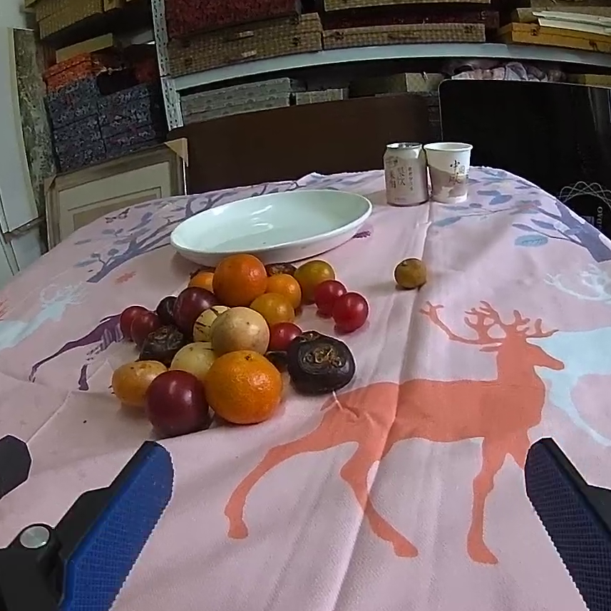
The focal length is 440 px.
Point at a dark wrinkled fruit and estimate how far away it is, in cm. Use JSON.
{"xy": [321, 363], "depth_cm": 27.6}
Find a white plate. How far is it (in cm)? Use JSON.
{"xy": [306, 222], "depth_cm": 58.8}
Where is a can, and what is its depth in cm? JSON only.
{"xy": [405, 164], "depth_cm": 60.6}
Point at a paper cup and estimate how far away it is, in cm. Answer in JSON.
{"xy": [448, 161], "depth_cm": 58.9}
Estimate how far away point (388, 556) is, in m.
0.163
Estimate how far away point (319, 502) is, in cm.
19.3
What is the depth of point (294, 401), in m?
0.272
